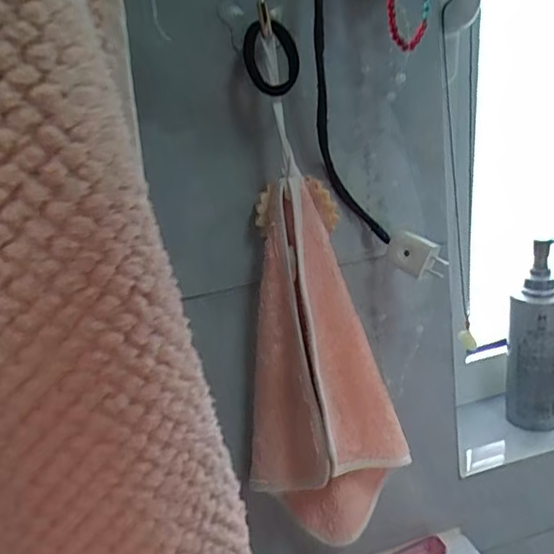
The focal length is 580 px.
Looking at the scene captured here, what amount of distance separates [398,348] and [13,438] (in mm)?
485

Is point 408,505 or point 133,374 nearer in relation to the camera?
point 133,374

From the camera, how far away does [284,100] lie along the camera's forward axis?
1.531 ft

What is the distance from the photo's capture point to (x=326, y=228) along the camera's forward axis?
0.497 meters

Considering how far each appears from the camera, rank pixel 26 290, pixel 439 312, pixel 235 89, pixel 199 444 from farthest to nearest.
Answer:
pixel 439 312, pixel 235 89, pixel 199 444, pixel 26 290

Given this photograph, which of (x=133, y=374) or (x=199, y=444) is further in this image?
(x=199, y=444)

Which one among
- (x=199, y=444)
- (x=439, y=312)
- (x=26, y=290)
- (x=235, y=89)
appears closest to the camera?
(x=26, y=290)

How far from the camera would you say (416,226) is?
1.892 ft

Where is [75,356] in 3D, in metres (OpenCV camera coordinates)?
(-0.051, 0.020, 0.145)

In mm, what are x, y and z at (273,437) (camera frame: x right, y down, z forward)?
(-4, 148, 532)

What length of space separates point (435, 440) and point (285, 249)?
31.1 centimetres

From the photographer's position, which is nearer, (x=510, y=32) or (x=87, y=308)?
(x=87, y=308)

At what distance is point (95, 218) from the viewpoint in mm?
143

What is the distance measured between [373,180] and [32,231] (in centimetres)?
44.0

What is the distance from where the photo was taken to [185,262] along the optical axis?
50.3 centimetres

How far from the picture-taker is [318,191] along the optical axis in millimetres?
482

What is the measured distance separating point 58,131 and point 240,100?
1.342 ft

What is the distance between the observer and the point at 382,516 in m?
0.640

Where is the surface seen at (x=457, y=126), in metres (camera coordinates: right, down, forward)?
(0.180, -0.150, 0.574)

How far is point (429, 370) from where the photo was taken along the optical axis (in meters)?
0.618

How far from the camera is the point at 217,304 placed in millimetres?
539

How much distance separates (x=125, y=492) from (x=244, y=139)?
1.496ft

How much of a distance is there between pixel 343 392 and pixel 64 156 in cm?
42.3
